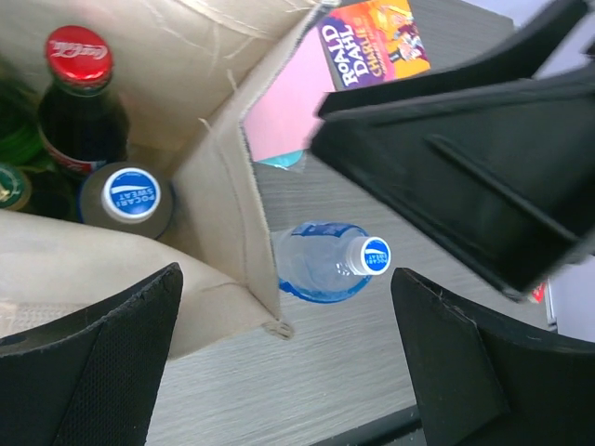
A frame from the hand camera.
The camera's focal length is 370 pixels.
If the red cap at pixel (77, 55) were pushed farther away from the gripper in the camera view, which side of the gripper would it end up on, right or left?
left
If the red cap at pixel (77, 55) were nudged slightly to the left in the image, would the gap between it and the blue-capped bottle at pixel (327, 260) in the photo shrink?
no
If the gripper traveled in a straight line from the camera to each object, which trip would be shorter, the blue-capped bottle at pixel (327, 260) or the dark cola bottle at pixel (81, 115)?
the dark cola bottle
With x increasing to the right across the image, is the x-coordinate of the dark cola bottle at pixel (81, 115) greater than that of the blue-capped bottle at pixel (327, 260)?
no
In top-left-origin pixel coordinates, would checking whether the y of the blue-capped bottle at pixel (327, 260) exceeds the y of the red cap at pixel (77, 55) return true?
yes
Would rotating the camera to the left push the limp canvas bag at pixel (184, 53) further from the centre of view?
no
